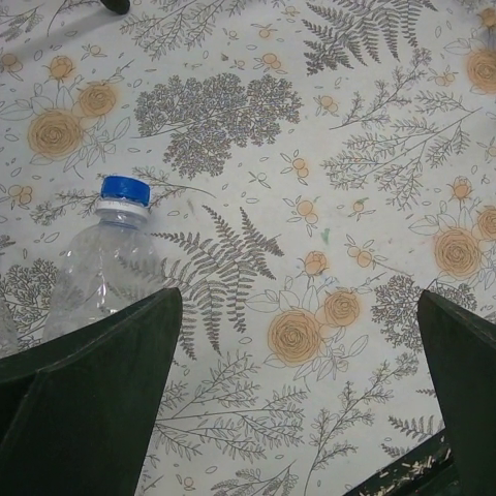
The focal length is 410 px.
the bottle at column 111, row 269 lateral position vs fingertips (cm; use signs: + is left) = +13.8
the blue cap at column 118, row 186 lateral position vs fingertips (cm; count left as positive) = +11.9
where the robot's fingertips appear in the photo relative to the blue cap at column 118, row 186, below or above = below
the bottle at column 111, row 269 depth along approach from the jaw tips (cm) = 9.4
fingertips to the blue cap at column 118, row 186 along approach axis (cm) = 11.6
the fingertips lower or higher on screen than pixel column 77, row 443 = higher
